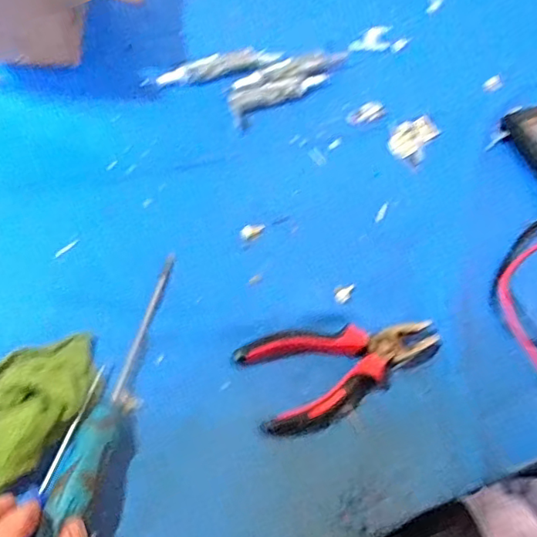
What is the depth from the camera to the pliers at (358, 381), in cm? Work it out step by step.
Opposite edges: (265, 421), (435, 353)
Actual span across the line of sight ≈ 14.4 cm
Span in the image = √((435 − 265)² + (421 − 353)²) = 183 px
Focal length ≈ 540 px
Depth = focal length × actual span / span in the image = 540 × 14.4 / 183 = 42.5 cm
